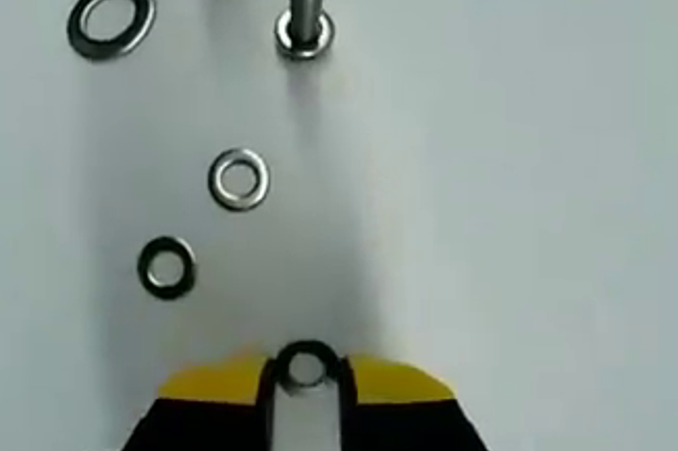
(1) width of the small steel washer @ (238, 156)?
Solution: approximately 20 mm
(2) What's the camera's distance to the small steel washer @ (238, 156)?
Solution: approximately 143 mm
